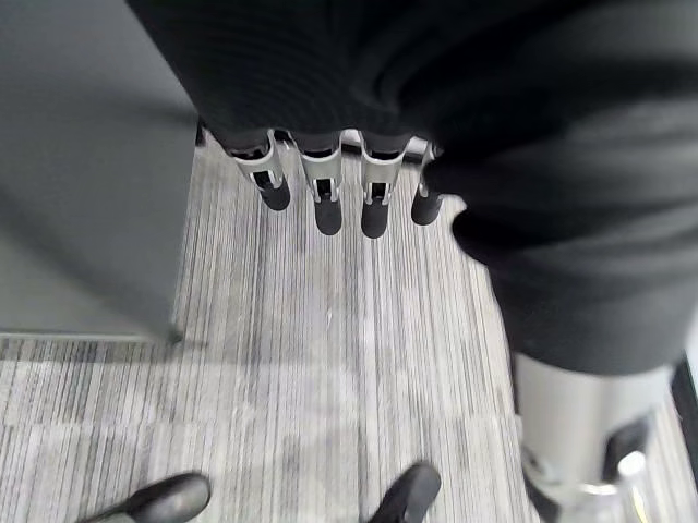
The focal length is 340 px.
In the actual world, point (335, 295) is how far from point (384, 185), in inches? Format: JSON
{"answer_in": 21.0}
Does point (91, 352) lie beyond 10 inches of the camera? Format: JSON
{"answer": true}
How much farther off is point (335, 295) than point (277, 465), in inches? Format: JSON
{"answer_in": 4.6}
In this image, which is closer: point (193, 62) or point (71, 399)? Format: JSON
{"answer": "point (193, 62)"}
